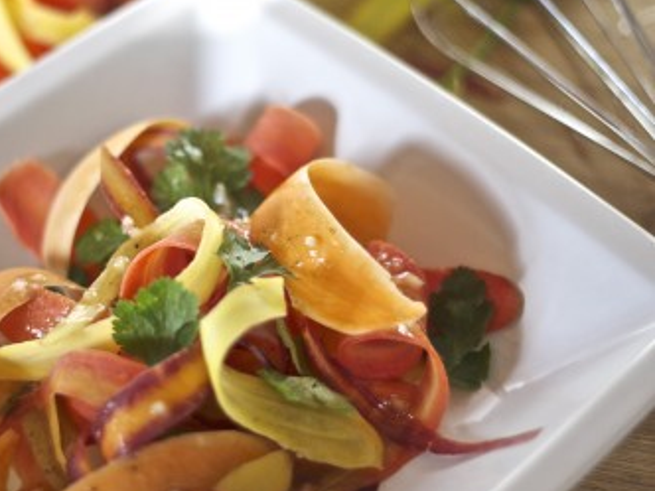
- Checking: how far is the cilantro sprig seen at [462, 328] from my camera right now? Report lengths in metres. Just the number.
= 0.515
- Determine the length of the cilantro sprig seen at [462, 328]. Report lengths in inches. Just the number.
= 1.1
